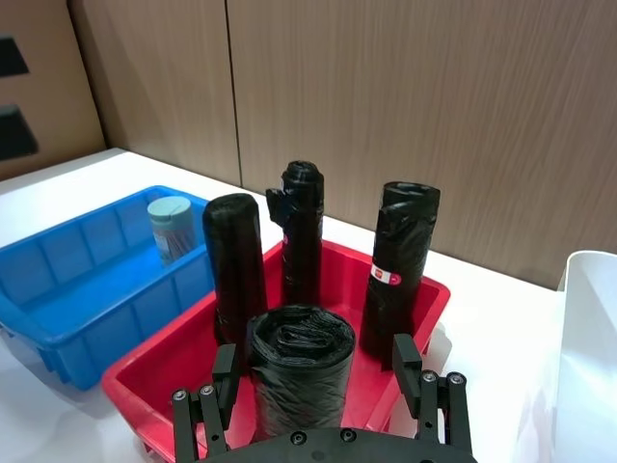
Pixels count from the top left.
Can you tell me which is farther away, pixel (593, 25) or pixel (219, 64)?
(A) pixel (593, 25)
(B) pixel (219, 64)
B
Is pixel (132, 116) nearer to the camera than pixel (602, 77), or the other way round?
(A) pixel (602, 77)
(B) pixel (132, 116)
A
Quick check: how far is pixel (219, 64) from pixel (593, 25)?
(A) 1164 millimetres
(B) 741 millimetres
(C) 472 millimetres
(D) 300 millimetres
C
Tell me the distance from the viewpoint to pixel (99, 43).
(A) 1039 millimetres
(B) 716 millimetres
B
How long would a straight line from pixel (602, 77) to pixel (99, 43) be?
(A) 187 millimetres
(B) 91 millimetres
(C) 792 millimetres
(D) 385 millimetres
C
How far off is pixel (132, 116) from pixel (186, 15)?
(A) 156 millimetres
(B) 271 millimetres
B
